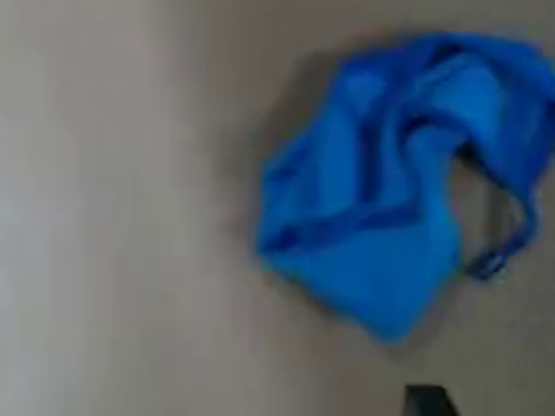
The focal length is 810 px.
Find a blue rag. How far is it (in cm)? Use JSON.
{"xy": [360, 227], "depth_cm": 36.9}
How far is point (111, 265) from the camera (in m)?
0.403
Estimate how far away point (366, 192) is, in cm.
37.3
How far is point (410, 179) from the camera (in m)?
0.365
